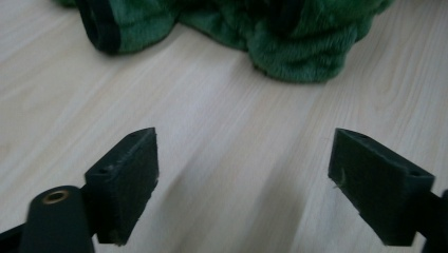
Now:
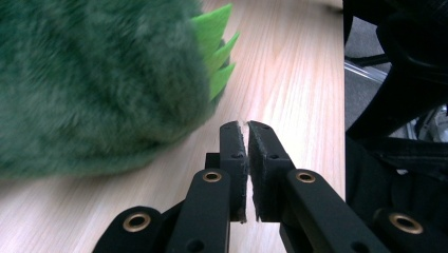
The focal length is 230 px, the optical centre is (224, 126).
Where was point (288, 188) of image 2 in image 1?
on the gripper
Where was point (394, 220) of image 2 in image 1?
on the gripper
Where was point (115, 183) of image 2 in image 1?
[266, 80]
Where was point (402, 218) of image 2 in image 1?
on the gripper
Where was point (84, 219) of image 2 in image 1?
[242, 99]
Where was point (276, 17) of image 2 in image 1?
out of view
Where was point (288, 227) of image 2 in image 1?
on the gripper
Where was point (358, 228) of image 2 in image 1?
on the gripper
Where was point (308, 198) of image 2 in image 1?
on the gripper
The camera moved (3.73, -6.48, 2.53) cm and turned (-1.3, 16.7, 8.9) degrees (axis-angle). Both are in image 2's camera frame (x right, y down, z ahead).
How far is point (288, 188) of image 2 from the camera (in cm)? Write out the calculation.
Same point in image 1: it moves with the camera, so can't triangulate
Depth ≈ 6.8 cm
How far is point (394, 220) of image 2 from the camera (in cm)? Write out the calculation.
Same point in image 1: it moves with the camera, so can't triangulate
Depth ≈ 5.5 cm
